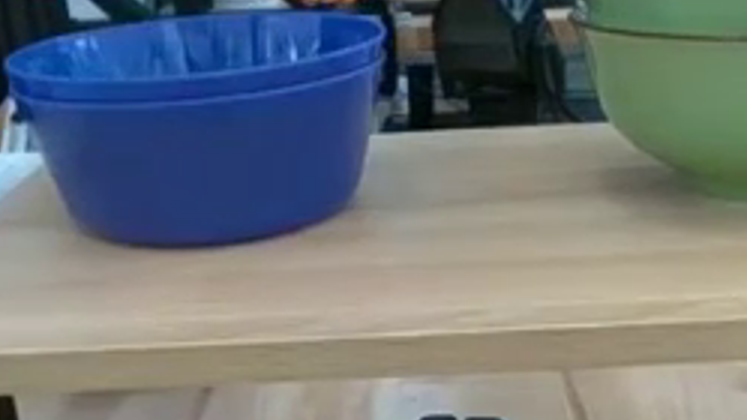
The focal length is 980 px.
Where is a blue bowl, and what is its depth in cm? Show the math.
Position in the image: (202, 172)
Edges: (56, 179), (363, 147)
Apparent size = sqrt((363 - 56)**2 + (179 - 147)**2) = 309 px
Actual size ~ 9.1 cm
Distance = focal length * actual size / apparent size = 980 * 9.1 / 309 = 28.9 cm
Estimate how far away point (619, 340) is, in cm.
22.6
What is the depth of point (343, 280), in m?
0.26
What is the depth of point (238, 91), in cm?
26.5
